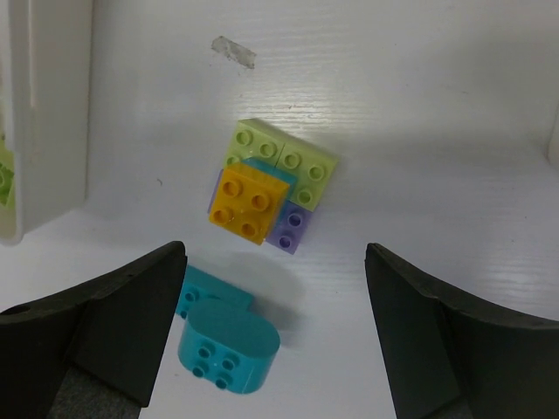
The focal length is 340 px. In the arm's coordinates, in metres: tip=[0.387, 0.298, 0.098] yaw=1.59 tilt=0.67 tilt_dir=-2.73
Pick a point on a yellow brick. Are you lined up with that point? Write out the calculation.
Yellow brick: at (251, 203)
Where the gripper would land if lowered vertically: (308, 213)
Offset right in the picture ~ -0.019 m
Offset up in the picture ~ 0.015 m
Picture right, in the arm's axes = (cos(yaw), sin(yaw)) = (cos(1.59), sin(1.59)) = (-0.019, 1.000)
Picture up, in the arm's axes = (-sin(yaw), cos(yaw)) = (-1.000, -0.019)
Move = offset right * picture right + offset up * picture up = -0.019 * (-0.019, 1.000) + 0.015 * (-1.000, -0.019) = (-0.015, -0.019) m
Target = tip + move = (0.387, 0.298) + (-0.015, -0.019) = (0.372, 0.279) m
Distance to move = sqrt((-0.015)**2 + (-0.019)**2) = 0.024 m
Lined up (within 0.02 m)? 0.024 >= 0.02, so no
